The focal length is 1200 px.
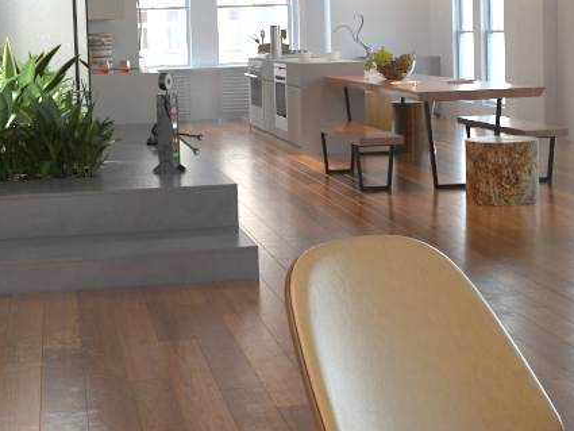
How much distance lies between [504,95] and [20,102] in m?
3.20

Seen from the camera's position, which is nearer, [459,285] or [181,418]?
[459,285]

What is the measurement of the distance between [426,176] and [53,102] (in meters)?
3.46

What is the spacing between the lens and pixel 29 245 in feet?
19.0

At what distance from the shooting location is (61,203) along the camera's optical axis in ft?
19.7

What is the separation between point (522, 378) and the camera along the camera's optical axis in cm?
241

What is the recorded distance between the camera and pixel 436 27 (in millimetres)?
15103

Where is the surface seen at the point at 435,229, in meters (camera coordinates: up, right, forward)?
(-0.07, 0.84, 6.84)

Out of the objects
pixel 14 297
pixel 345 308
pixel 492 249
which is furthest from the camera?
pixel 492 249

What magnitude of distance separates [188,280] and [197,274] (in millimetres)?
50

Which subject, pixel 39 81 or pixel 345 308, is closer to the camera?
pixel 345 308

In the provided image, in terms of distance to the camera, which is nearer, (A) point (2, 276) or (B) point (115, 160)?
(A) point (2, 276)

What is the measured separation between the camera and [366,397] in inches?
89.0

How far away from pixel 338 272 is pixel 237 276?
3276mm

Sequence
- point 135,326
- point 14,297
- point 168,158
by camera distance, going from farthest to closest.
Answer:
point 168,158 → point 14,297 → point 135,326

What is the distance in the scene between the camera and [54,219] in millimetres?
6004

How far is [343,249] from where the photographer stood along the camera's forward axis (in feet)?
7.88

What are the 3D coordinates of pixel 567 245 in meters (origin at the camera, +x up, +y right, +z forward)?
(-0.15, 1.44, 6.26)

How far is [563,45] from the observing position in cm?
1144

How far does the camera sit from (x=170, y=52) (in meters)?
15.4

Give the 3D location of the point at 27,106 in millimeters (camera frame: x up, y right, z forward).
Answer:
(686, -1632, 7444)

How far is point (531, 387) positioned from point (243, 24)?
13498 millimetres

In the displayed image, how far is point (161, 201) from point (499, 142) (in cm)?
247
